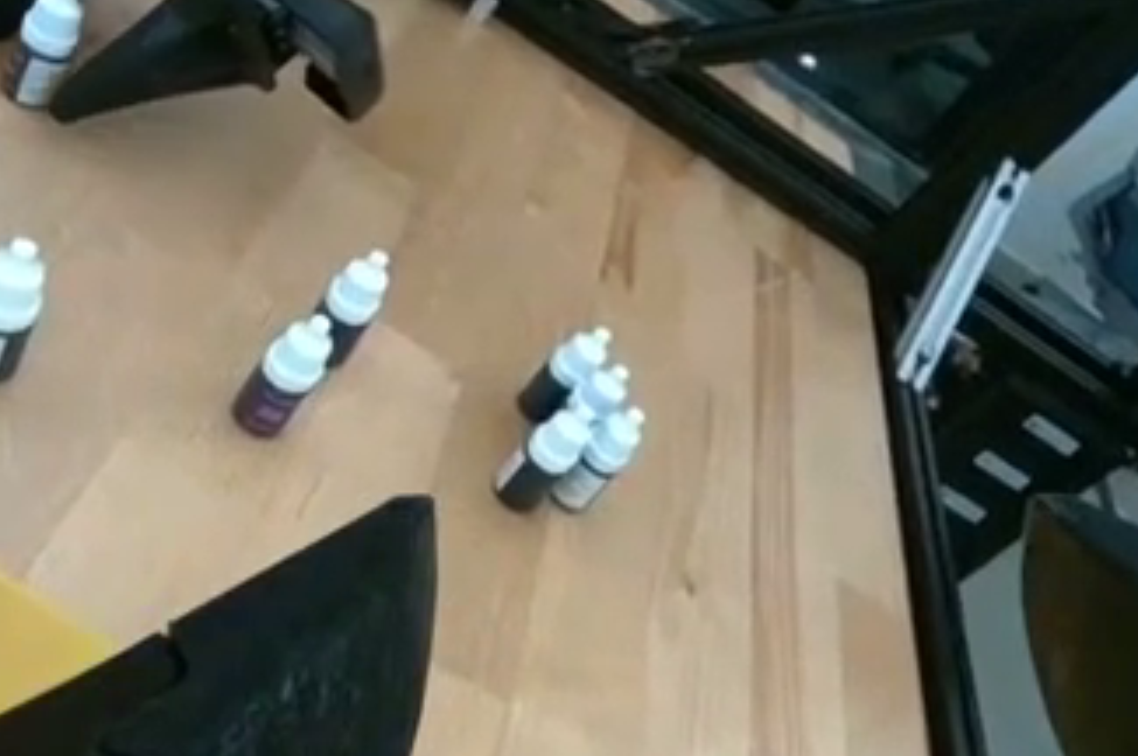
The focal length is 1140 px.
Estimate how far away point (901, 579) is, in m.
0.531
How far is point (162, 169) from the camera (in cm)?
42.0
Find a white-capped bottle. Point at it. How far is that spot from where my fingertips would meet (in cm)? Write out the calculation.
Where the fingertips would meet: at (697, 550), depth: about 11.0 cm
White-capped bottle: at (618, 439), depth: about 40.7 cm
Forward = object depth - fingertip depth = 40.7 - 11.0 = 29.7 cm
Right of the fingertips: about -0.1 cm
Down from the fingertips: about 1.2 cm
Total distance = sqrt(forward^2 + right^2 + down^2) = sqrt(29.7^2 + (-0.1)^2 + 1.2^2) = 29.7 cm
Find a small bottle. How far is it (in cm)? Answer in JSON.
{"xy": [288, 372], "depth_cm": 34.9}
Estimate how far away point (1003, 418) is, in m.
0.789
